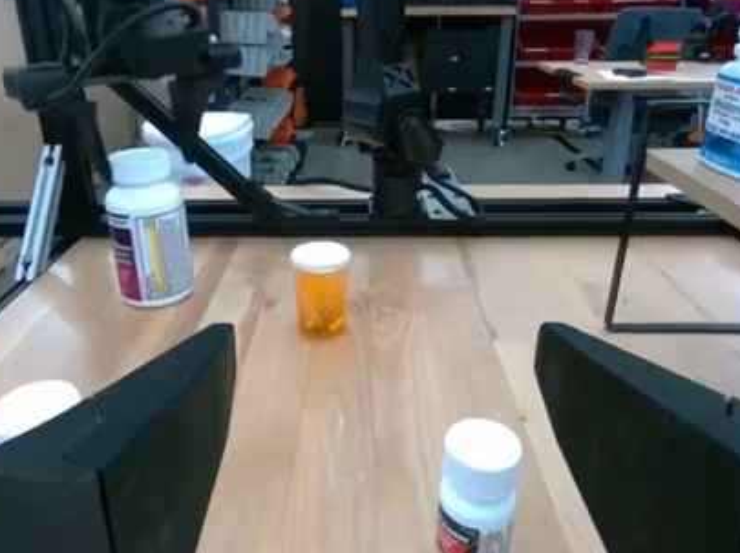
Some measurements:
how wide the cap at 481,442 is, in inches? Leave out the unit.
1.3
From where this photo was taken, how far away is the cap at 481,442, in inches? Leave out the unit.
10.2
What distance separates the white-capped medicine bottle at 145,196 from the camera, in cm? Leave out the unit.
47.9
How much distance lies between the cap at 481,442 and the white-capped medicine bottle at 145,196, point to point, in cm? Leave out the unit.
33.3
